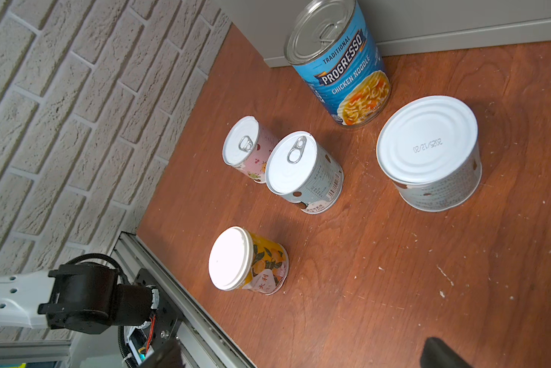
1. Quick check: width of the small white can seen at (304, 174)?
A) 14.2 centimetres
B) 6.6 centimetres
B)
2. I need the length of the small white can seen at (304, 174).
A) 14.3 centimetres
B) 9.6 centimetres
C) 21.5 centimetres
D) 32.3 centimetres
B)
